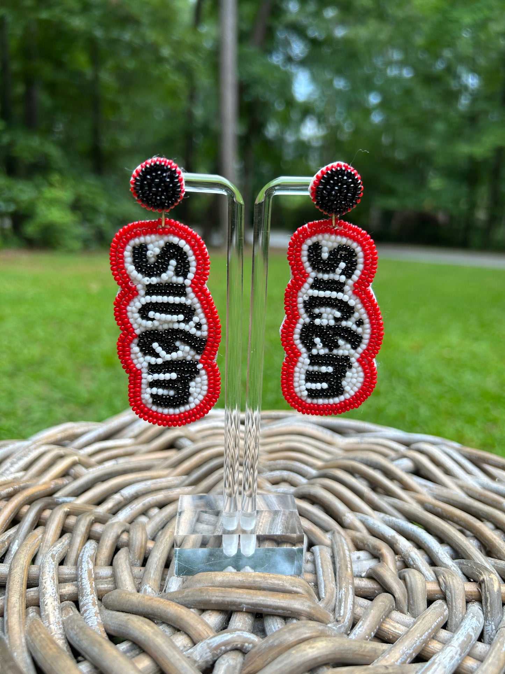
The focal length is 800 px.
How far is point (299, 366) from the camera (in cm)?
25.8
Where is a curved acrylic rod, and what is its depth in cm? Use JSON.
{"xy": [232, 335], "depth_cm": 26.0}
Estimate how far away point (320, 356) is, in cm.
25.9
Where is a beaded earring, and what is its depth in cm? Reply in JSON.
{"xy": [165, 304], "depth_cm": 24.9}
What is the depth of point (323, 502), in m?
0.278
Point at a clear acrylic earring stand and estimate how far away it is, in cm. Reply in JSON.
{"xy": [258, 513], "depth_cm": 26.5}
